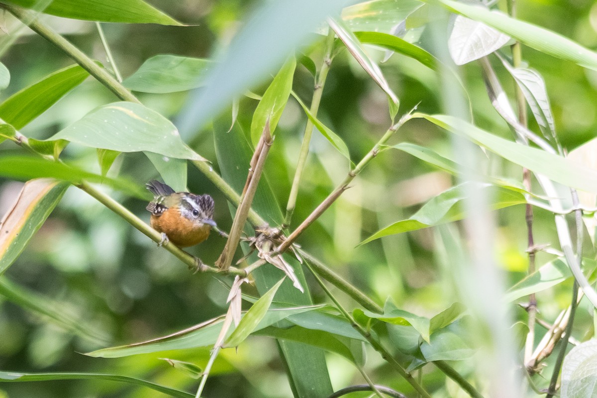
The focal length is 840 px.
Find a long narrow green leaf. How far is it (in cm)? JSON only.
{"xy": [169, 74], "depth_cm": 81.3}
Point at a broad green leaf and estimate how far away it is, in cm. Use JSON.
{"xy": [194, 334], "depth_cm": 71.1}
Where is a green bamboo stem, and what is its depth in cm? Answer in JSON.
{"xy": [308, 129], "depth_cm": 75.0}
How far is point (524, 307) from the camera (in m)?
0.803
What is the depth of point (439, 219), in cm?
65.5
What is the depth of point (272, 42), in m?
0.396
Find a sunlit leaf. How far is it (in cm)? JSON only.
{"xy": [128, 132], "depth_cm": 65.0}
